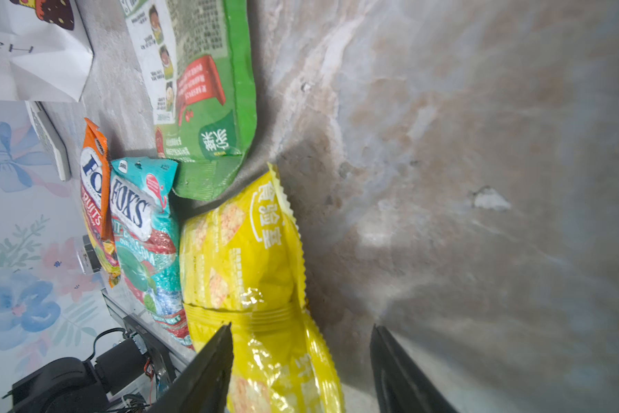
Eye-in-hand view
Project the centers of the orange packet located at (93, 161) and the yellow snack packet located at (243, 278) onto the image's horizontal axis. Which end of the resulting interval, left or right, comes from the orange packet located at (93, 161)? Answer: Left.
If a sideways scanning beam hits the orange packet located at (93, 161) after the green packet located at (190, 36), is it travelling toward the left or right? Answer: Left.
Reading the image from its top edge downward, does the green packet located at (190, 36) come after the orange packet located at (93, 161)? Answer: No.
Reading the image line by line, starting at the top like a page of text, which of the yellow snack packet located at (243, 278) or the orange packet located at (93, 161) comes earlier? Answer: The orange packet.
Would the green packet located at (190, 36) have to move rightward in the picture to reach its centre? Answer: Yes.
